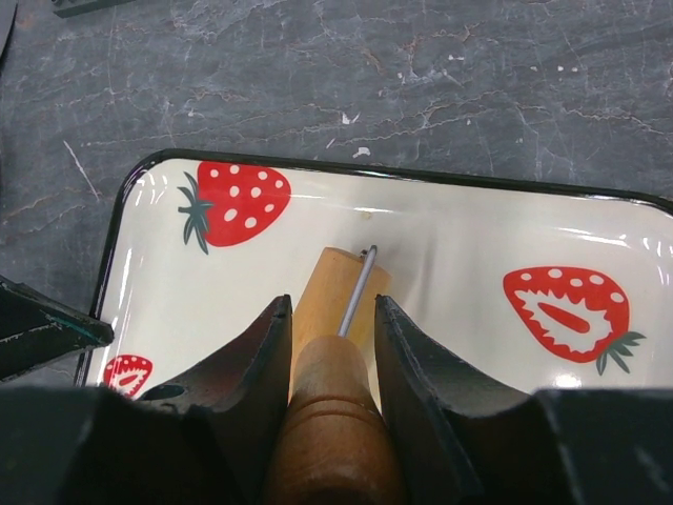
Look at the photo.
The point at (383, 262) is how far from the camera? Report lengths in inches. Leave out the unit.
10.3
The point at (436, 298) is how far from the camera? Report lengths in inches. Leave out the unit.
9.8
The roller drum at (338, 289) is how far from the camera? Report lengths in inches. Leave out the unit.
9.0
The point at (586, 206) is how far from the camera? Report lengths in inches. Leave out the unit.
8.7
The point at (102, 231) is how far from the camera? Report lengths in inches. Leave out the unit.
13.5
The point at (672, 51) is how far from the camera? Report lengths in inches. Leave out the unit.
9.1
